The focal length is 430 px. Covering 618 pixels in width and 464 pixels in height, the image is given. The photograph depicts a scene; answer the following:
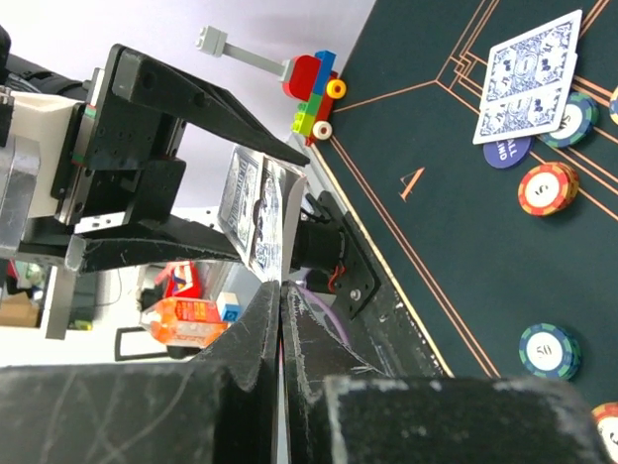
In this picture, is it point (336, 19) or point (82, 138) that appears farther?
point (336, 19)

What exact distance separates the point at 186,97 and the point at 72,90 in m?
0.08

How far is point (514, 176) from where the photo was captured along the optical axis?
383 mm

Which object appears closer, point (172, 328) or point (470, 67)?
point (470, 67)

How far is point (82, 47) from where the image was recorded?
0.60 metres

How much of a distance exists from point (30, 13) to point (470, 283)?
649mm

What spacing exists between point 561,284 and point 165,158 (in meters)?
0.30

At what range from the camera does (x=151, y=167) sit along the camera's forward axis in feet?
0.83

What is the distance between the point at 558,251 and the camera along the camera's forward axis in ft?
1.11

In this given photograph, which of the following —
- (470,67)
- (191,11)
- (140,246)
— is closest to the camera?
(140,246)

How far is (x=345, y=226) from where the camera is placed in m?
0.59

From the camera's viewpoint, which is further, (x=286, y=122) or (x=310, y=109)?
(x=286, y=122)

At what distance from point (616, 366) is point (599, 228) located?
94mm

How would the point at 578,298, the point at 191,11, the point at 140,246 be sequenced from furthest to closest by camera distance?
the point at 191,11 > the point at 578,298 > the point at 140,246

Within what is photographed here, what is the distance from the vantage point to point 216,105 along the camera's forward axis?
0.23 metres

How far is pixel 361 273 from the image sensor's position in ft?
1.78

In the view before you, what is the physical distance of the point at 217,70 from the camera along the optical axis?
0.68 meters

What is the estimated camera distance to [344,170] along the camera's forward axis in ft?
2.06

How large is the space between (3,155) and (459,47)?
17.65 inches

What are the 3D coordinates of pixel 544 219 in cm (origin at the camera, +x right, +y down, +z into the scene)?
(18.8, -1.0, 35.3)

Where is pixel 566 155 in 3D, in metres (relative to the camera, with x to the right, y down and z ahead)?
(0.200, -0.060, 0.345)

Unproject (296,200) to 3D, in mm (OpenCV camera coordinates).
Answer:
(-7, -16, 221)

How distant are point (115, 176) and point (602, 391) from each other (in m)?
0.34
